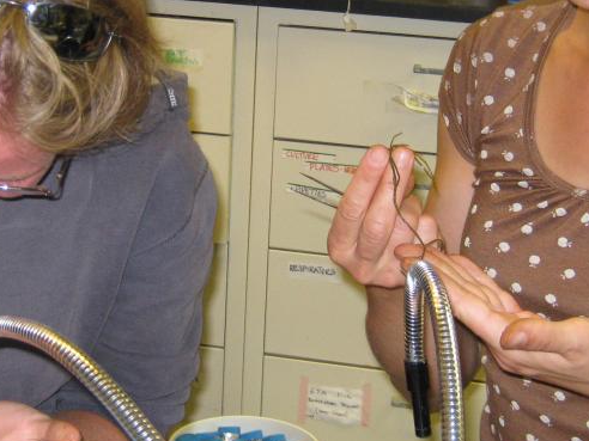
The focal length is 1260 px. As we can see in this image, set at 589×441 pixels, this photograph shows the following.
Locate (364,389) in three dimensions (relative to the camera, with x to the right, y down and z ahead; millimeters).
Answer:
(134, 324, 2458)

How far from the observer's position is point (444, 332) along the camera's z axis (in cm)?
83

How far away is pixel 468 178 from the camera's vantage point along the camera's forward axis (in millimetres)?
1334

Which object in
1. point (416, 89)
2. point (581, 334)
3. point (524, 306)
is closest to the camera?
point (581, 334)

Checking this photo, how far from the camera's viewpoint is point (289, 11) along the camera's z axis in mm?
2283

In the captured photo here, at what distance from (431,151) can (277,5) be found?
0.39 m

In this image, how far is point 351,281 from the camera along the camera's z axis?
2.38m

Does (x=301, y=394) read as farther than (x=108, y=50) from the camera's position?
Yes

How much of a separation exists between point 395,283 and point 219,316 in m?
1.29

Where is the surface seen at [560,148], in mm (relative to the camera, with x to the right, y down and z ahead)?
(256, -70, 1226)

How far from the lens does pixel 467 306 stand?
106 centimetres

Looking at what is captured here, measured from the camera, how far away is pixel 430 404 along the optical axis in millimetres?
1111

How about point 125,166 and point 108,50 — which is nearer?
point 108,50

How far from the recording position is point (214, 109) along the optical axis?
235cm

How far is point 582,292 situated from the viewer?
1.17 m

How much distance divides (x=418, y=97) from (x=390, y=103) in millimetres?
52

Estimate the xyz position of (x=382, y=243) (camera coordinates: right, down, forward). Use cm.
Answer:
(8, 2, 118)

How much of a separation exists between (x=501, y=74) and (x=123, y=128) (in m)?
0.41

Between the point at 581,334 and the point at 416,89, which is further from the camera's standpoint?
the point at 416,89

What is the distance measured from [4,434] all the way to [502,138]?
1.83 feet

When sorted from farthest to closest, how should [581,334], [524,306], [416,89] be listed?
1. [416,89]
2. [524,306]
3. [581,334]

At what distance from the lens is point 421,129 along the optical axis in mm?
2281

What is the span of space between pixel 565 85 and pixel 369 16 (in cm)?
104
